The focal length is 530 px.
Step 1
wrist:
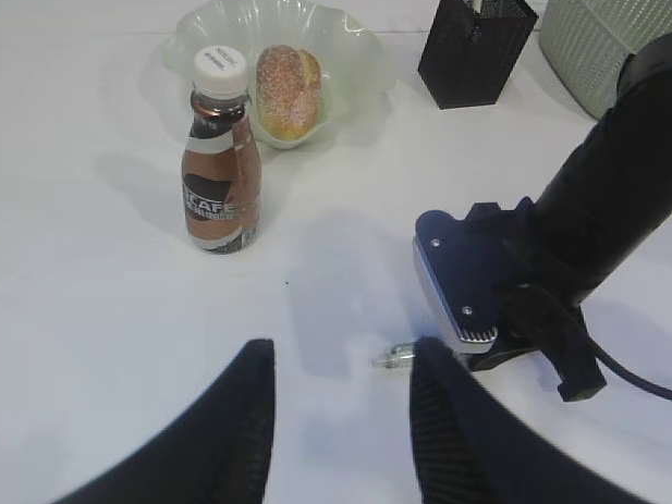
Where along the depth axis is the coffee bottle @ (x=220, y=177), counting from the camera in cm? 36.3
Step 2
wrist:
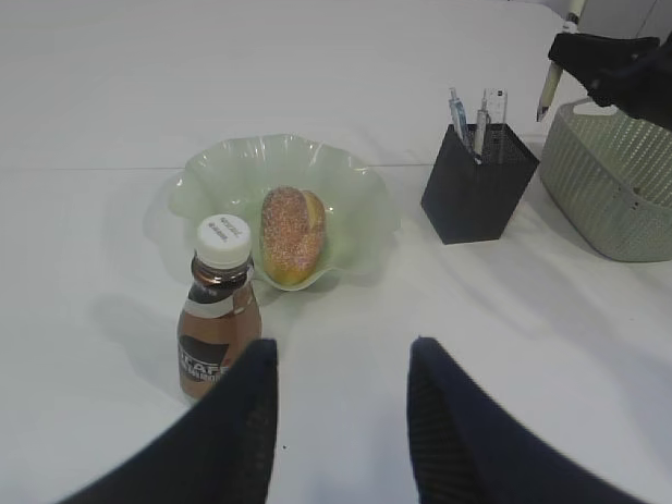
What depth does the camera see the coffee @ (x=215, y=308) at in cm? 33.4
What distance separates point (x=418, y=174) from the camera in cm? 67.3
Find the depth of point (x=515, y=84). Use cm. 91.0
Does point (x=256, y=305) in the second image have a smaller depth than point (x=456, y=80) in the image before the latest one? Yes
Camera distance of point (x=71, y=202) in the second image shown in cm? 54.2
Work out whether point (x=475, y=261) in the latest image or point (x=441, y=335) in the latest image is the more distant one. point (x=475, y=261) in the latest image
